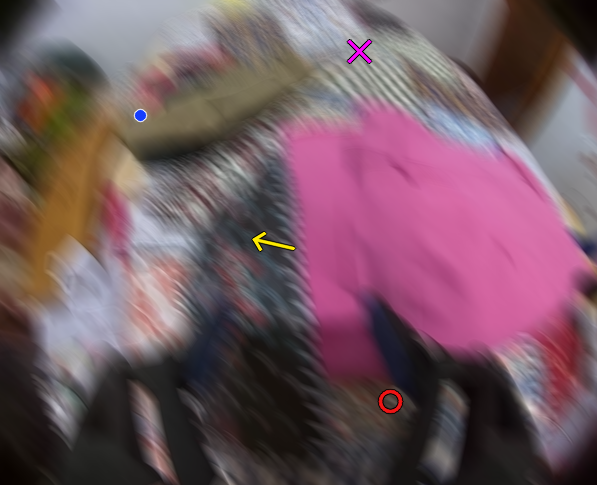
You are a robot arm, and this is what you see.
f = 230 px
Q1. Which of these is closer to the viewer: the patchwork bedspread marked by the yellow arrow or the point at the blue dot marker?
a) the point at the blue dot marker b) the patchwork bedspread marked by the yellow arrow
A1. b) the patchwork bedspread marked by the yellow arrow

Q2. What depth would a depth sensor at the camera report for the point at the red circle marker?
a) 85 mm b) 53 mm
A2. a) 85 mm

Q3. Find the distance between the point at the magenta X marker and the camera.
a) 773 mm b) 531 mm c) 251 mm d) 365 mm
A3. c) 251 mm

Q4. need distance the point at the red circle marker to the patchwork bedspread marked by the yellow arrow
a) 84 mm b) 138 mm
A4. b) 138 mm

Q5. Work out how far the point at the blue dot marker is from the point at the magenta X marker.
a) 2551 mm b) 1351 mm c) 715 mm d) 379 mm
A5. d) 379 mm

